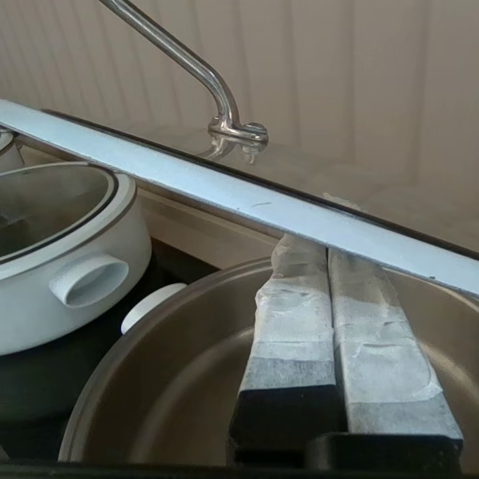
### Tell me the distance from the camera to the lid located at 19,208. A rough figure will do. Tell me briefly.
Roughly 64 cm from the viewpoint.

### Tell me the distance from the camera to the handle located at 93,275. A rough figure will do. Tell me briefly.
Roughly 49 cm from the viewpoint.

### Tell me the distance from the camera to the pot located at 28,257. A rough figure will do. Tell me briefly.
Roughly 46 cm from the viewpoint.

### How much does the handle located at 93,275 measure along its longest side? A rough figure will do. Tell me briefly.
About 8 cm, I think.

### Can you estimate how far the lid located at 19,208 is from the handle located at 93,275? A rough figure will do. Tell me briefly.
Around 25 cm.

